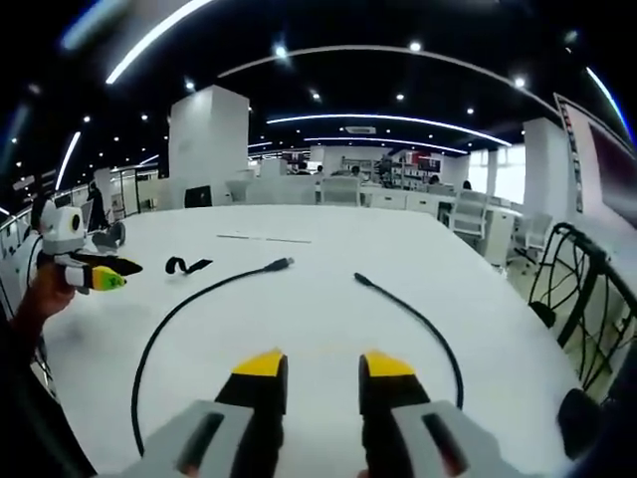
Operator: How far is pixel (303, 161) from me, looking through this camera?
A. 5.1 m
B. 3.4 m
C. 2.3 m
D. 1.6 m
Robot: A.
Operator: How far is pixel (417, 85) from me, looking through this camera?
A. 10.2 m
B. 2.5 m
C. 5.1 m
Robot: B.
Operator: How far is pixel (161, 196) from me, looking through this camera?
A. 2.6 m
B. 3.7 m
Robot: A.
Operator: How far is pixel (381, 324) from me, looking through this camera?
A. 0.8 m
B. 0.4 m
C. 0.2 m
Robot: C.
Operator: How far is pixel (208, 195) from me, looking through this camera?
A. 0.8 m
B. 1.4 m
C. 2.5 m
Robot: C.
